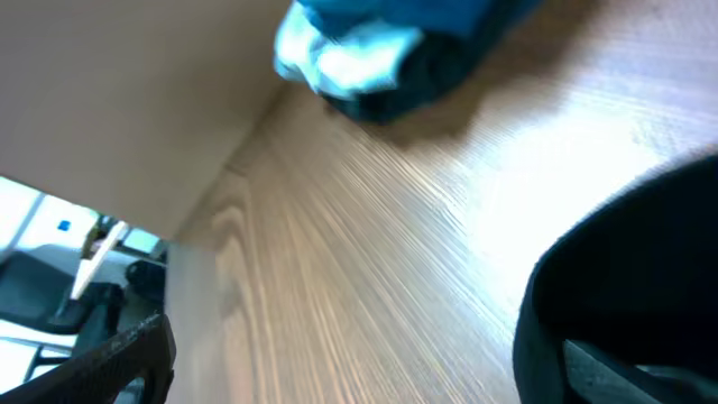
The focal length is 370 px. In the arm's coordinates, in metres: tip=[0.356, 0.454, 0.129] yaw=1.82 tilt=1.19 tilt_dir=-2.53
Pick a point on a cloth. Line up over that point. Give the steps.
Cloth: pixel (348, 66)
Where the gripper would land: (539, 396)
Offset right in the image ≈ -0.063 m
Offset up in the image ≈ 0.247 m
Image right, in the arm's axes = (cos(yaw), sin(yaw)) = (cos(1.82), sin(1.82)) = (-0.247, 0.969)
Image up, in the arm's axes = (-sin(yaw), cos(yaw)) = (-0.969, -0.247)
Move = offset right × image right + offset up × image up = -0.063 × (-0.247, 0.969) + 0.247 × (-0.969, -0.247) = (-0.224, -0.122) m
Goal = tip + move = (0.356, 0.454) + (-0.224, -0.122) = (0.132, 0.332) m
Length of the move = √((-0.224)² + (-0.122)²) = 0.255 m
Lined up before moving (within 0.02 m)? 0.255 ≥ 0.02, so no
